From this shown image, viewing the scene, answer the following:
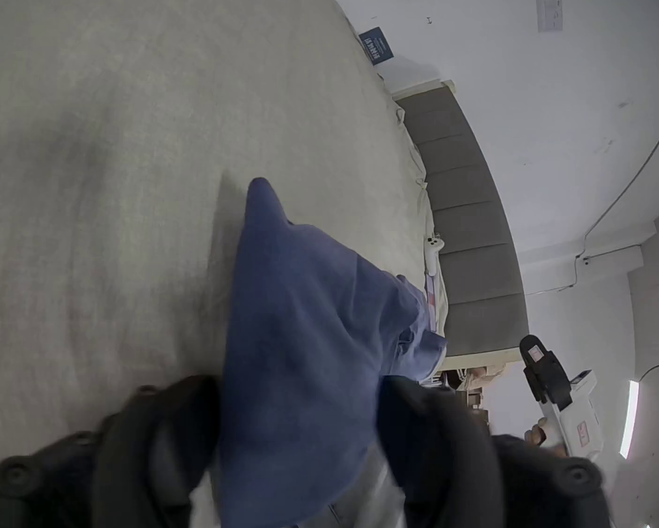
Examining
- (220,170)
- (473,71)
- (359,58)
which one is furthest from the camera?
(473,71)

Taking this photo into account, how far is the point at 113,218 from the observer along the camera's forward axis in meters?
0.066

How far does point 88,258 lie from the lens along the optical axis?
57 millimetres

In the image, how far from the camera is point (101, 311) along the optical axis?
0.059 meters

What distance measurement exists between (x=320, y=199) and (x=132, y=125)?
5.97 inches

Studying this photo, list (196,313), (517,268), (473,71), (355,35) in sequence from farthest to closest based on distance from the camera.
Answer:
(473,71)
(355,35)
(517,268)
(196,313)

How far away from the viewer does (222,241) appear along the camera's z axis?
11.1cm

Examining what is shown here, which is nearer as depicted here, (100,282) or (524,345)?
(100,282)

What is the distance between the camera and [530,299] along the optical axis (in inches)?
163.25

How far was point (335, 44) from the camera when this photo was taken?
1.244 feet

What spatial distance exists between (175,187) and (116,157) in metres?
0.027

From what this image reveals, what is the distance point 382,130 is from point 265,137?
0.470 metres

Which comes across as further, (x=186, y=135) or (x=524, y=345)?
(x=524, y=345)

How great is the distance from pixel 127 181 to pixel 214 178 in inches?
1.76

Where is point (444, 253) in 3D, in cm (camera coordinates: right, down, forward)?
(37.8, -3.4, 82.0)

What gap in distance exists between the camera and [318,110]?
0.774 ft

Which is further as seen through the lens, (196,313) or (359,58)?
(359,58)

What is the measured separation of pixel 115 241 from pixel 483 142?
1.947m

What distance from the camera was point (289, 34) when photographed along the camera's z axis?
0.210 m

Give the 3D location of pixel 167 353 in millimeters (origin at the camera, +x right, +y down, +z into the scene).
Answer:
(-57, 32, 78)

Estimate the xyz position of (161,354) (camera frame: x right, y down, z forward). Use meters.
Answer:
(-0.058, 0.032, 0.076)

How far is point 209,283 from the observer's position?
0.334 ft

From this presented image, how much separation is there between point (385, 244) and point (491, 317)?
56.6 centimetres
